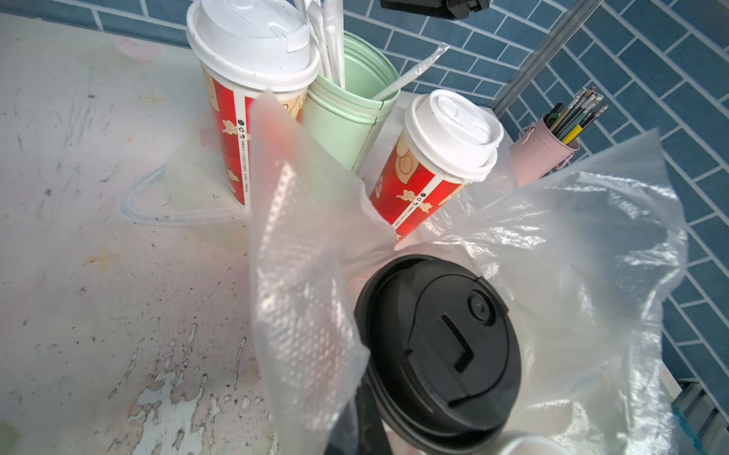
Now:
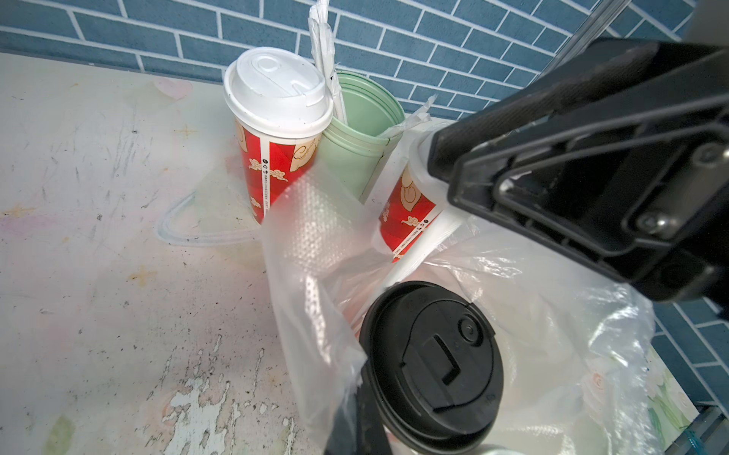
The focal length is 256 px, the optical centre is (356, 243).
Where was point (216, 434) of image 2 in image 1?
[192, 433]
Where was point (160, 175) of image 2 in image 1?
[123, 146]
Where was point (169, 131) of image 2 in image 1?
[133, 97]
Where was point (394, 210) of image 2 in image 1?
[388, 184]
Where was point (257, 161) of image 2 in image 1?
[231, 123]
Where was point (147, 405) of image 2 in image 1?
[109, 404]
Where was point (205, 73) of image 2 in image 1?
[176, 37]
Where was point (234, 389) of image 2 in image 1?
[213, 383]
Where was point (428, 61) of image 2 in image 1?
[420, 33]
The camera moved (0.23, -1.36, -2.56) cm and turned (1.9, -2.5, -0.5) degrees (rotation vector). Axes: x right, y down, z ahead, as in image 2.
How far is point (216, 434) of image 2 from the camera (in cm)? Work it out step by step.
Match in image 1: (192, 433)
Lens distortion: small, but non-square pixels can throw off triangulation
Estimated depth ≈ 23.4 cm
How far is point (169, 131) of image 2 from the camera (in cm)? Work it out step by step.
Match in image 1: (133, 97)
Lens distortion: small, but non-square pixels can throw off triangulation
Estimated depth ≈ 36.9 cm
